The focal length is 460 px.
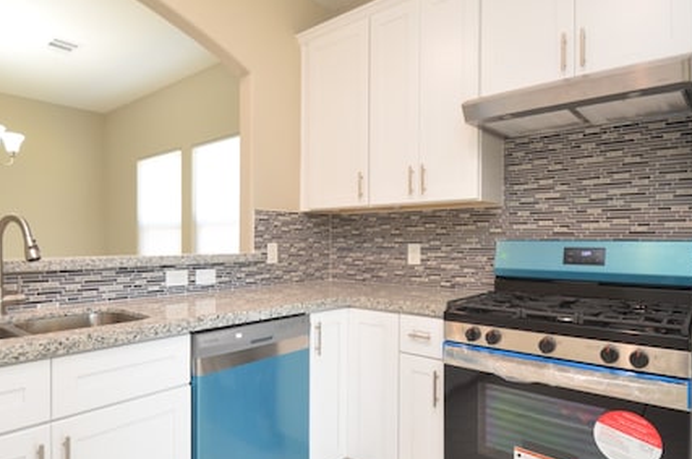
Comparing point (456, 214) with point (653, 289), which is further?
point (456, 214)

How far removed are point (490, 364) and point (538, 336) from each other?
211 mm

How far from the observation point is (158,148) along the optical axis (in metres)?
5.01

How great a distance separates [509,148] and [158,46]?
322 cm

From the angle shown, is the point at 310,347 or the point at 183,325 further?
the point at 310,347

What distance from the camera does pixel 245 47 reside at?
8.31 ft

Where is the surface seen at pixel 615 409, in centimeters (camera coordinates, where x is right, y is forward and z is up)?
(84, 156, -57)

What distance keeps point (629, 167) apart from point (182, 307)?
200 cm

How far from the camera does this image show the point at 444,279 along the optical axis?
2.63 meters

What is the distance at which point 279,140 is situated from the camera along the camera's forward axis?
2721mm

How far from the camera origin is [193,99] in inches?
180

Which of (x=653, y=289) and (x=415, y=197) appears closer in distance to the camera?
(x=653, y=289)

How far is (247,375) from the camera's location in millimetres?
1750

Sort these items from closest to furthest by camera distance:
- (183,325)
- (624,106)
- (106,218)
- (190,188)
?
1. (183,325)
2. (624,106)
3. (190,188)
4. (106,218)

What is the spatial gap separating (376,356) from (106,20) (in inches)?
129

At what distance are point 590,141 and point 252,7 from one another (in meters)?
1.90

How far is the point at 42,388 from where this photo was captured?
1196 mm

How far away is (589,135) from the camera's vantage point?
223 cm

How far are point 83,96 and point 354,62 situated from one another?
4247mm

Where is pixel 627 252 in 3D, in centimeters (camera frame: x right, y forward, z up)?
(117, 207, -9)

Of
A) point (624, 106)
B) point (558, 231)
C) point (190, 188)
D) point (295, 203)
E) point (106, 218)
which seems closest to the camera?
point (624, 106)

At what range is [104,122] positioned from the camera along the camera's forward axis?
594 cm

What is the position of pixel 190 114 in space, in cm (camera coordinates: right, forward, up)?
(-162, 461, 119)
